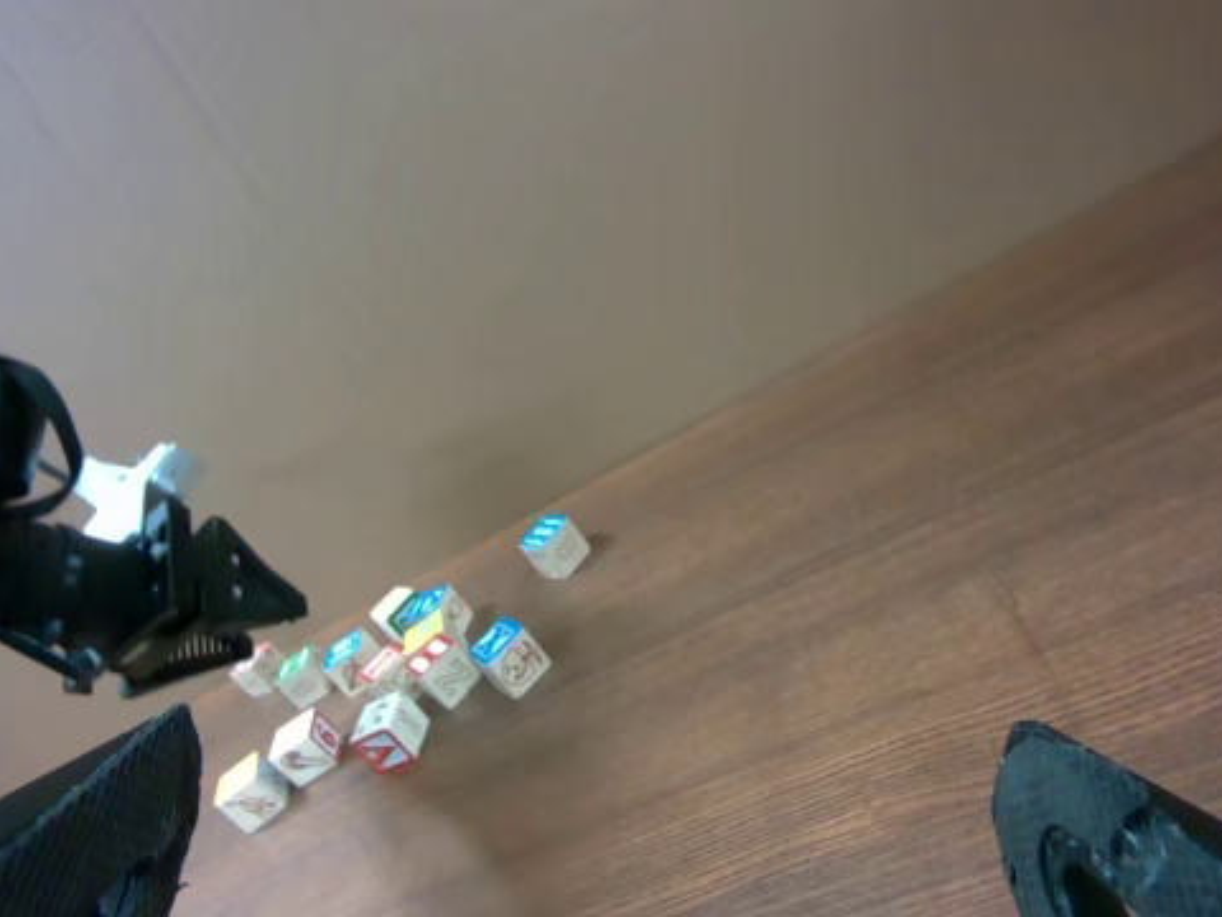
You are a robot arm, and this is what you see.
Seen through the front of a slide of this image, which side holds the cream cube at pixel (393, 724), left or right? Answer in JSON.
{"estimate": "left"}
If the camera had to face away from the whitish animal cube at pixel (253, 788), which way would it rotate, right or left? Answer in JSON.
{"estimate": "right"}
